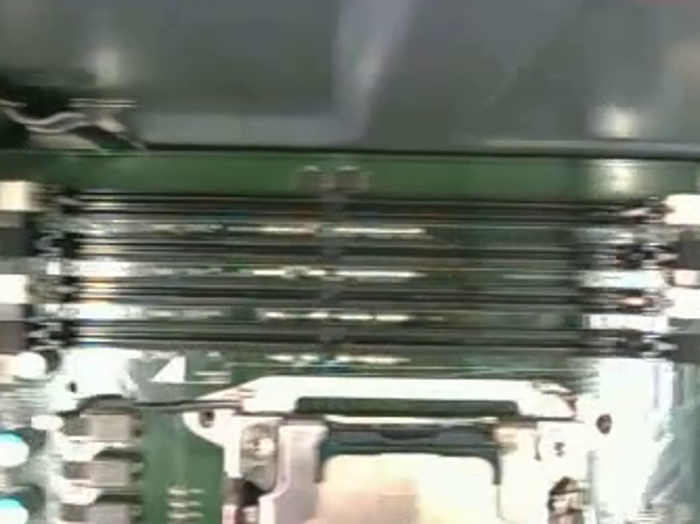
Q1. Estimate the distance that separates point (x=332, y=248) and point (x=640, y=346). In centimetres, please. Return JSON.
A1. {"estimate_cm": 7.7}

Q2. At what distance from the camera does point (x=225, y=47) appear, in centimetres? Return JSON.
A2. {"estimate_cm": 12.6}

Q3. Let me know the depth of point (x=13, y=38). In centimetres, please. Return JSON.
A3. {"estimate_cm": 12.7}

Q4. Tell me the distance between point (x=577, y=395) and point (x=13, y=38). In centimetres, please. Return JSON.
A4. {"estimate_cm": 14.5}

